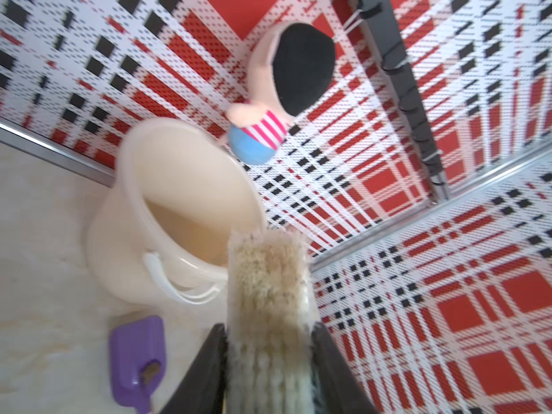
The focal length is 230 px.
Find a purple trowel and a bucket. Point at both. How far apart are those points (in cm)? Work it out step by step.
Purple trowel: at (138, 351), depth ≈ 30.6 cm
Bucket: at (104, 249), depth ≈ 28.5 cm
Offset across the image ≈ 13.2 cm
Depth offset = 30.6 - 28.5 = 2.1 cm
Distance = √(offset across the image² + depth offset²) = √(13.2² + 2.1²) = 13.4 cm
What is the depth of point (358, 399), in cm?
6.0
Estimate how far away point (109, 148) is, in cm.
42.8
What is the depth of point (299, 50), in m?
0.245
